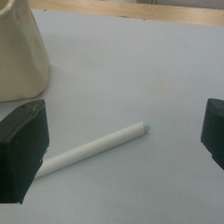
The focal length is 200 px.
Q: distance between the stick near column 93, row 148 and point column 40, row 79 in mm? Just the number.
110
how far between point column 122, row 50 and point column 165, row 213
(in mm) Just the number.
226
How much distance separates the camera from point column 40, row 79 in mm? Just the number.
245
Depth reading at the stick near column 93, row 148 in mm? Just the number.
202
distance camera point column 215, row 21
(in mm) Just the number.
380
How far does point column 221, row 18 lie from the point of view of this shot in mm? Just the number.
383
